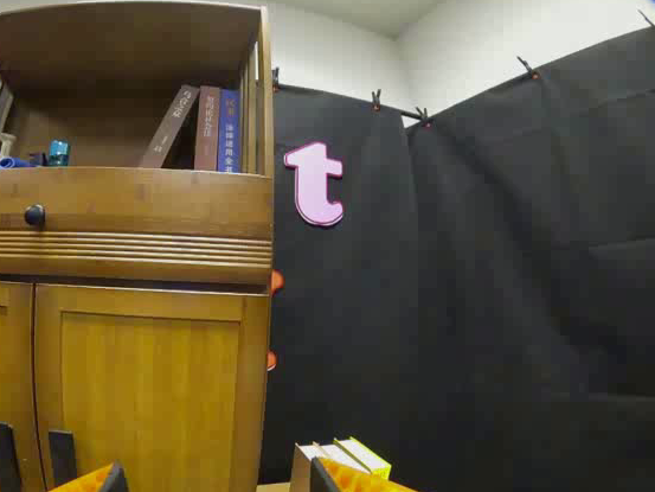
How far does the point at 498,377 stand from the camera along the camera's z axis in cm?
93.2

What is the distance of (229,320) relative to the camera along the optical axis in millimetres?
416

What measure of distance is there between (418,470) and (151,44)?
1.52 meters

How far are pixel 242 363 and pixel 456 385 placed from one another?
860 millimetres

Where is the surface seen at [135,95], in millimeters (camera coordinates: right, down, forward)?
(-451, -456, 809)

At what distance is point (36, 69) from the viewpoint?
0.60m

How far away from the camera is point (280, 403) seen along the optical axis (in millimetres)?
961

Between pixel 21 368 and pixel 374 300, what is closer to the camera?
pixel 21 368

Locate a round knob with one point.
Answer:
(33, 216)

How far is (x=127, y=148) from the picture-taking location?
2.552 ft

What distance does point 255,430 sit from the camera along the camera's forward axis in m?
0.41

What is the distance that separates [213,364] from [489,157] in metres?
1.10

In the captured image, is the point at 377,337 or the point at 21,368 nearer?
the point at 21,368

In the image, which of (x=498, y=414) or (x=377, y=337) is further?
(x=377, y=337)

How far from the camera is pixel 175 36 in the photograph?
2.066 ft

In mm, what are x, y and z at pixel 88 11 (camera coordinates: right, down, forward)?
(-388, -536, 482)

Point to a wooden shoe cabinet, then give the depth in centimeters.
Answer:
(69, 327), 33.9 centimeters

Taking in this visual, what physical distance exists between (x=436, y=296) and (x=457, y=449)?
546 millimetres

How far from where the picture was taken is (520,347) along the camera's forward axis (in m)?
0.90
